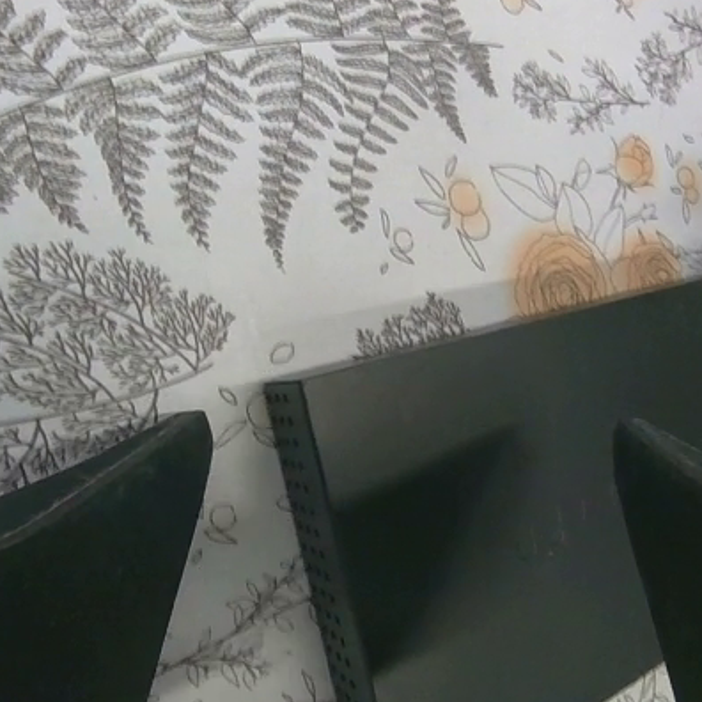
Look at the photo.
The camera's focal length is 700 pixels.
(1) I need to line up with the matte black switch box near (483,608). How far sideways? In cm, please.
Solution: right by 1.7
